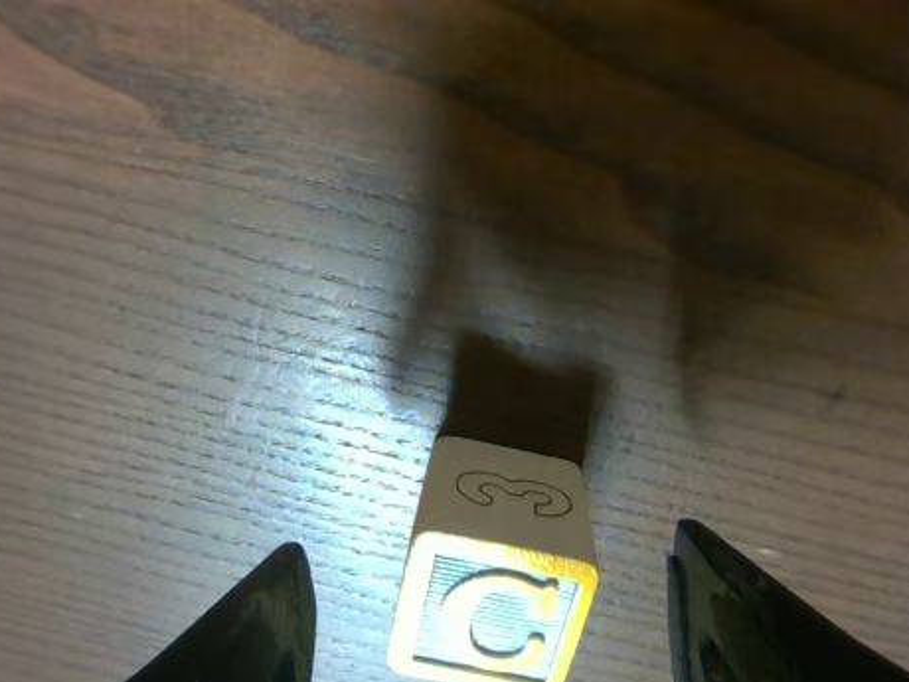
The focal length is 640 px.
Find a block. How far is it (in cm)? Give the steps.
Location: (500, 582)
Edges: (410, 551), (596, 590)
Span in the image = sqrt((596 - 410)^2 + (590 - 551)^2) = 190 px
Actual span: about 2.9 cm
Distance = focal length * actual span / span in the image = 640 * 2.9 / 190 = 9.8 cm
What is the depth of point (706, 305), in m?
0.11
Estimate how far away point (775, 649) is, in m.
0.06
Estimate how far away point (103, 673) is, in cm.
15.3
